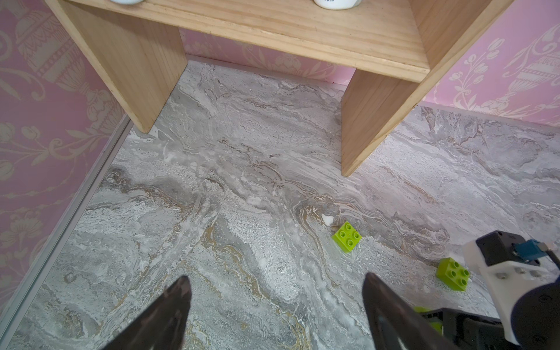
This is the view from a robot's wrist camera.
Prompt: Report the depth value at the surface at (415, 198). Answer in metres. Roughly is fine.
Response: About 0.38 metres.

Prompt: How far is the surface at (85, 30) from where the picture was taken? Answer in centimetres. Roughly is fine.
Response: 22 centimetres, roughly.

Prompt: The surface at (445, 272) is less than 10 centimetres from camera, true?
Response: No

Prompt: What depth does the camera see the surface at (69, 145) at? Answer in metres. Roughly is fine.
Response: 0.32 metres from the camera.

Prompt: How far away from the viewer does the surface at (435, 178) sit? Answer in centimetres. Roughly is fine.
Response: That's 41 centimetres.

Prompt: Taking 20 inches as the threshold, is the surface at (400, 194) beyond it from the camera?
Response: No

